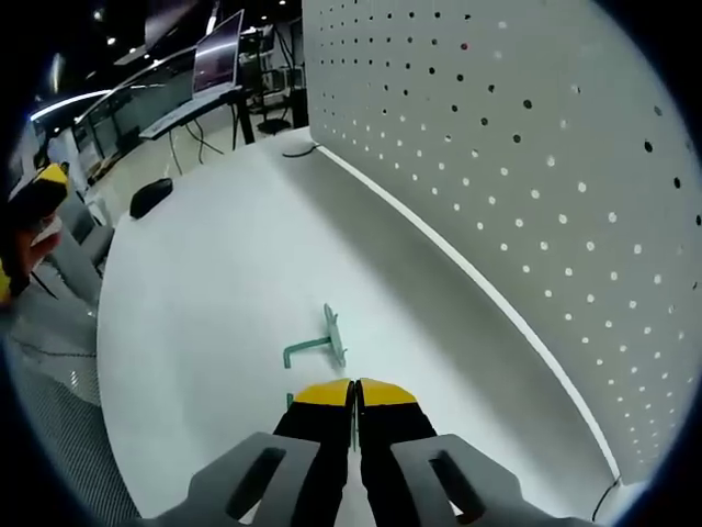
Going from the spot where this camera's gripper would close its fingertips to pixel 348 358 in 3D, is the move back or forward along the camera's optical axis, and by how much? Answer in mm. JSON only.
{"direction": "forward", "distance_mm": 24}

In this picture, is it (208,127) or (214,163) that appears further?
(208,127)

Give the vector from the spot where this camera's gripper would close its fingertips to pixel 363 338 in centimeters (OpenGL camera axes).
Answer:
(-0.5, 0.7, -3.3)

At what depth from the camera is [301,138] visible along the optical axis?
1.226 feet

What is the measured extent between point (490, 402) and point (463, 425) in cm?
2.7

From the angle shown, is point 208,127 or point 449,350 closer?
point 449,350

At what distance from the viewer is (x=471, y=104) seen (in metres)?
0.11

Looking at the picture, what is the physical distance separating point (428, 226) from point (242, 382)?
218 mm

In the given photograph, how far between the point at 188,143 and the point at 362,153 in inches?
159.94

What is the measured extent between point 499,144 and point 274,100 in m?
4.59

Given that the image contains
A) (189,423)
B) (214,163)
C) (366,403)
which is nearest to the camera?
(366,403)

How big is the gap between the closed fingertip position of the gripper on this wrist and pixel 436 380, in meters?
0.05

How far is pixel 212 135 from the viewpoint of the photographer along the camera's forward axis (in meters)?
2.55

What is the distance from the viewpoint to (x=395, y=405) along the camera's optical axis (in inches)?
2.96

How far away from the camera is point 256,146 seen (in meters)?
0.37

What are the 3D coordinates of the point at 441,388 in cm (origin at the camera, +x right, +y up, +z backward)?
(5.9, -8.0, -13.6)

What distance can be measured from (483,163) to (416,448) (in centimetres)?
16.6

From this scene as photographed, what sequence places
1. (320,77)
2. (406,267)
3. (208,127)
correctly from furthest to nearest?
(208,127)
(320,77)
(406,267)

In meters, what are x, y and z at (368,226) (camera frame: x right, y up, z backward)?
(0.013, 0.044, -0.228)

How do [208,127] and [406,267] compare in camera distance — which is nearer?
[406,267]

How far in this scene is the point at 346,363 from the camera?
5.85 inches

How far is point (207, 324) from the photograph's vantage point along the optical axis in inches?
6.39

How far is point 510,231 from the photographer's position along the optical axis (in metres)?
0.14

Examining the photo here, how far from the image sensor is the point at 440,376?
14.2cm

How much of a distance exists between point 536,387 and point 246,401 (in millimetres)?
223

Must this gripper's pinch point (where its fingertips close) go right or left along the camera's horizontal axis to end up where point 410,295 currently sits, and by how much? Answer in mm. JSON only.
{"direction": "right", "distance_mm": 34}

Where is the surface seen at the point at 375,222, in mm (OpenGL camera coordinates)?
(21, 50, -232)
